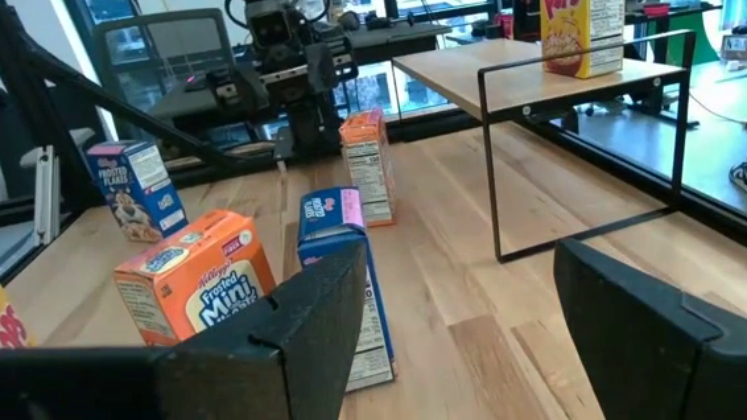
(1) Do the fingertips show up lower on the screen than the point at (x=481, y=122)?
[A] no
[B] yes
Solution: [B] yes
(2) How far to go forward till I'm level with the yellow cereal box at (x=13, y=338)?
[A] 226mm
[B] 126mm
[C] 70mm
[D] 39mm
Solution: [B] 126mm
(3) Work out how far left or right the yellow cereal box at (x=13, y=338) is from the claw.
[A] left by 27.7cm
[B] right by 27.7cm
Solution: [A] left by 27.7cm
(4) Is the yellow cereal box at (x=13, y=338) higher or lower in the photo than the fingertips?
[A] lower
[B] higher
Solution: [A] lower
